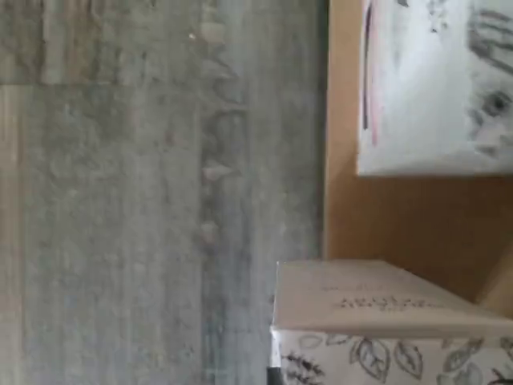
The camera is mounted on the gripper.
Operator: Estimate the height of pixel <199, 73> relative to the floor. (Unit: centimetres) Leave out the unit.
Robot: 0.0
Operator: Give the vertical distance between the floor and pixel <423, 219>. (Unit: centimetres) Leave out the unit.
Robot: 7.4
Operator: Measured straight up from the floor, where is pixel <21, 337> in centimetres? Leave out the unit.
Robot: 0.0
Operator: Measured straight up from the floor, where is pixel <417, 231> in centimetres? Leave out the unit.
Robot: 7.4
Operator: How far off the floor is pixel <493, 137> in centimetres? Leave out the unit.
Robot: 25.5
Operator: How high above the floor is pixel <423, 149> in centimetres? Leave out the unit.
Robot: 21.4
